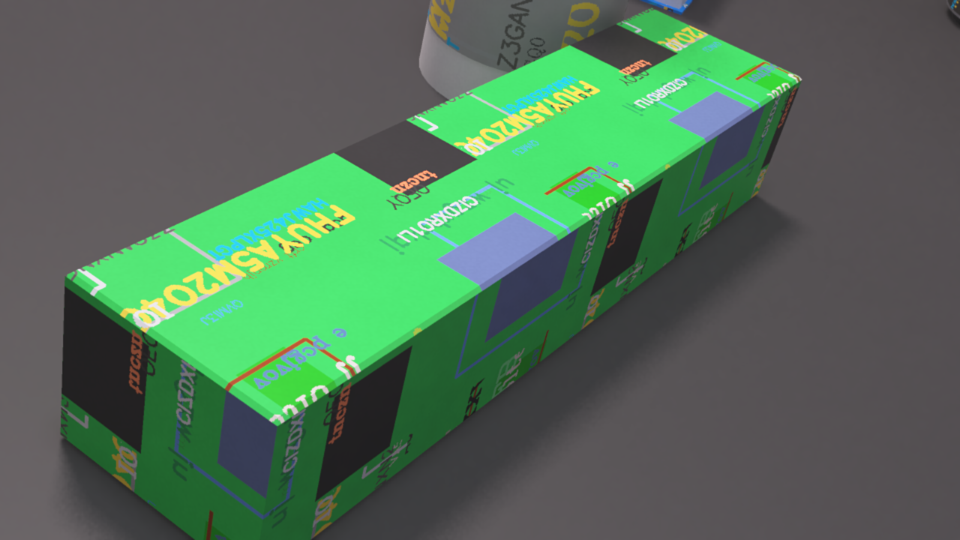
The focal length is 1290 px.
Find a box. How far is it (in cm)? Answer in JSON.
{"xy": [405, 277], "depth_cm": 22.9}
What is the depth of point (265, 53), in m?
0.368
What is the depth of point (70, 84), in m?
0.332
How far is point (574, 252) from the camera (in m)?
0.261
